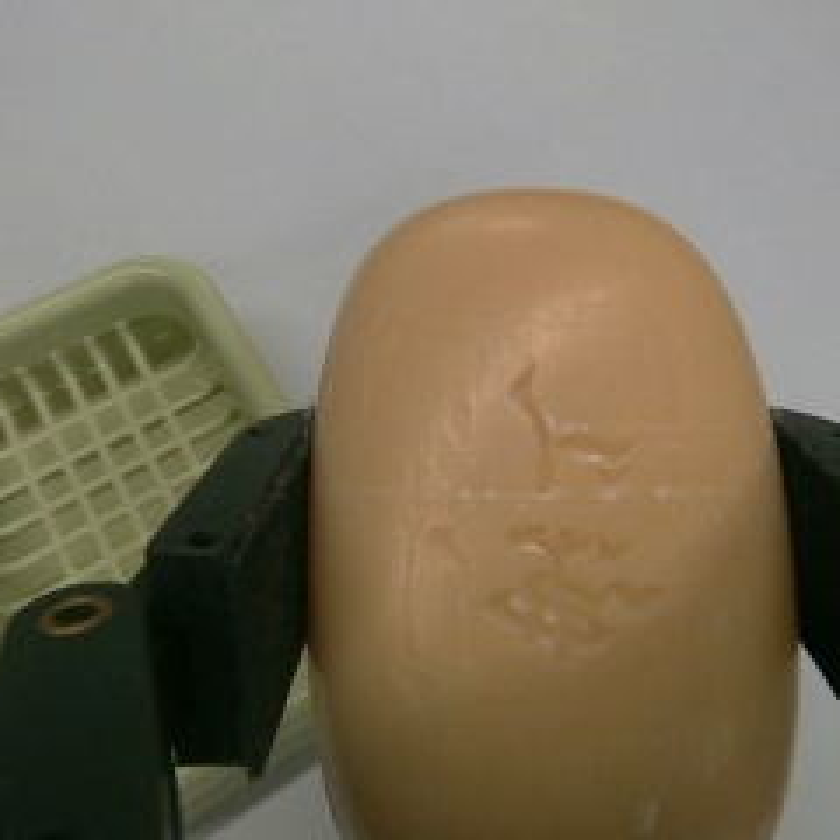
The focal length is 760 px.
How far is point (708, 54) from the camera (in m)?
0.28
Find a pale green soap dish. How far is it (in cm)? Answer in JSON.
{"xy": [50, 425], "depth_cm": 18.9}
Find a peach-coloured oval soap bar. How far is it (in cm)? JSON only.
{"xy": [551, 635], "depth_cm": 7.3}
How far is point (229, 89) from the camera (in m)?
0.27
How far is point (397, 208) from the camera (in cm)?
24.6
